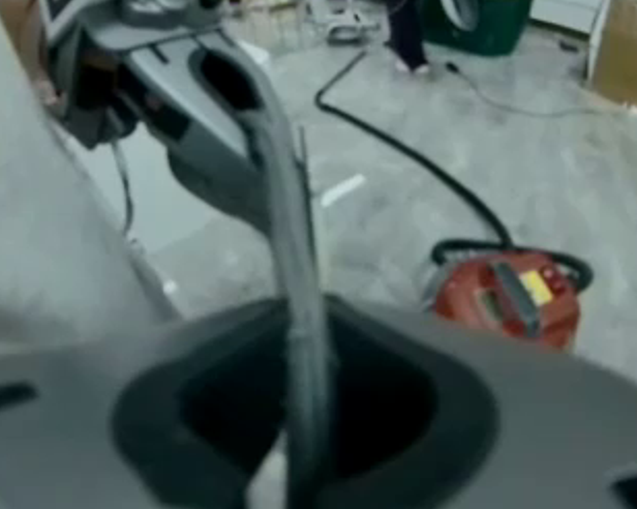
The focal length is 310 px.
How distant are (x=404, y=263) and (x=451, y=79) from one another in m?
1.494

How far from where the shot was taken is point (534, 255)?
0.566 m

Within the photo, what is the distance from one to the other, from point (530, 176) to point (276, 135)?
1.455m

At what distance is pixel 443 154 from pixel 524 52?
1.681m

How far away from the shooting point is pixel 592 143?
125.2 centimetres

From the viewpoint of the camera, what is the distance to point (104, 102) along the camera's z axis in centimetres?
13.5

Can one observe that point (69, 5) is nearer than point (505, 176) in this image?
Yes

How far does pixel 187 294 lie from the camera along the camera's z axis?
44.11 inches

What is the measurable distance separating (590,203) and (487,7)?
163.2 centimetres

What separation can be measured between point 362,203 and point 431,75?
129.2 cm

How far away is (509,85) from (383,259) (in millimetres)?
1581

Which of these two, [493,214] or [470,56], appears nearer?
[493,214]

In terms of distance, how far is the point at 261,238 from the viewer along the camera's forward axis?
1.228 metres

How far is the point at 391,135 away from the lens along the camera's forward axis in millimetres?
1491

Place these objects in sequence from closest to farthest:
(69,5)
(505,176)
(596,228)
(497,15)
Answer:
(69,5) < (596,228) < (505,176) < (497,15)

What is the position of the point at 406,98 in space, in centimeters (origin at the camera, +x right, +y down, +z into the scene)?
(55.8, -93.1, 169.9)

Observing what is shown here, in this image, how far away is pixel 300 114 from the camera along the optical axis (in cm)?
171.3

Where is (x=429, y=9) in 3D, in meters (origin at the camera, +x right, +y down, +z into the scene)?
(0.941, -1.908, 1.897)

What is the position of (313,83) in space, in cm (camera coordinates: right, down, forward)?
(-3.4, -118.4, 194.7)

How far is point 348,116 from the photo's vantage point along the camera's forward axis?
1629 mm

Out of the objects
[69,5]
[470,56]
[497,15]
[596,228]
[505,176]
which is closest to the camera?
[69,5]

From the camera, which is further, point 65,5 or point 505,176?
point 505,176

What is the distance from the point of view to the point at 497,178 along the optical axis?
123.2 cm
